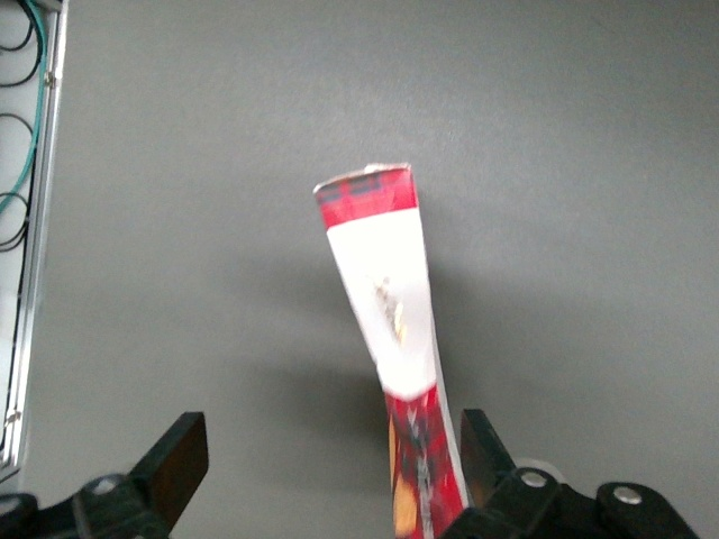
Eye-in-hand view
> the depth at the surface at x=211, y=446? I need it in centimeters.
about 32.1 centimeters
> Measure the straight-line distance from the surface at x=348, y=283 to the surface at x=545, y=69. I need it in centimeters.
about 18.4 centimeters
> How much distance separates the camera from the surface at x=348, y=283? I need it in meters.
about 0.180 meters
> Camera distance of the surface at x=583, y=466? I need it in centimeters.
about 28.4 centimeters
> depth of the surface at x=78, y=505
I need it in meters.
about 0.097 meters
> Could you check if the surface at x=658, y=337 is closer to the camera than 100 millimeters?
no
